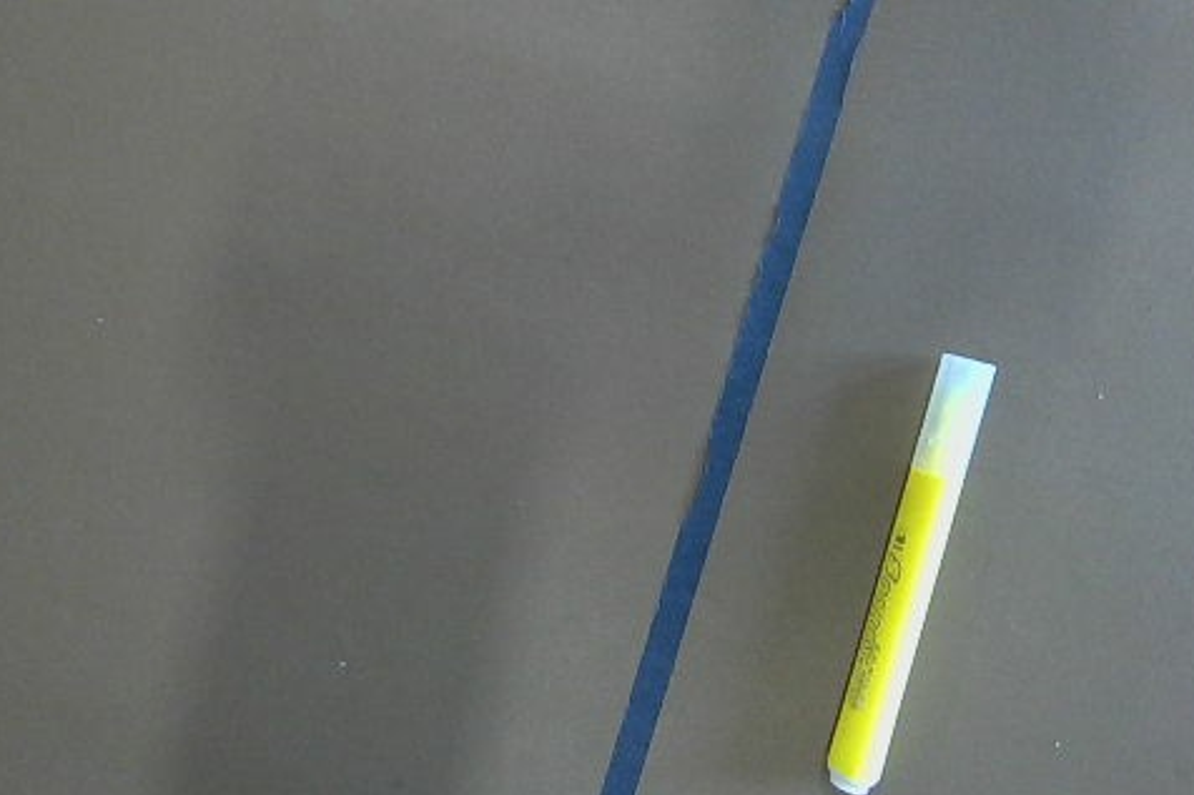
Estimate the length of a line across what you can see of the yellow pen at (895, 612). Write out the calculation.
True size ≈ 13.2 cm
Endpoints: (845, 793), (967, 359)
Size in the image = √((967 − 845)² + (793 − 359)²) = 451 px
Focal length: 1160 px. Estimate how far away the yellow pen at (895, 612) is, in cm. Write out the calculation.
Depth = focal length × true size ÷ size in the image = 1160 × 13.2 ÷ 451 = 34.0 cm
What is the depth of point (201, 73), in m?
0.359
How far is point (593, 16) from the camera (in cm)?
35.1
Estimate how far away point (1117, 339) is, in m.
0.343
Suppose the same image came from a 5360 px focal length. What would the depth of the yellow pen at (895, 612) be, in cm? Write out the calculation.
Depth = focal length × true size ÷ size in the image = 5360 × 13.2 ÷ 451 = 156.9 cm
